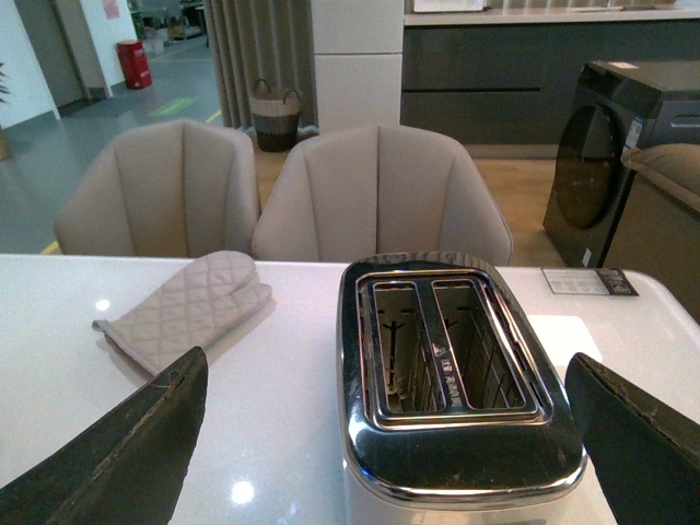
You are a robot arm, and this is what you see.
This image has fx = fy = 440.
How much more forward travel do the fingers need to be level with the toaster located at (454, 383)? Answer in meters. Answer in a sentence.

Moving straight along its axis, the tool tip reaches the level of the toaster located at (454, 383) after 0.140m.

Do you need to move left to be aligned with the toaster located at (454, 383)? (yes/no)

no

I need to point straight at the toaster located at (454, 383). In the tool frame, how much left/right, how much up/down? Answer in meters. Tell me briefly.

Move the gripper 0.062m to the right and 0.146m down.

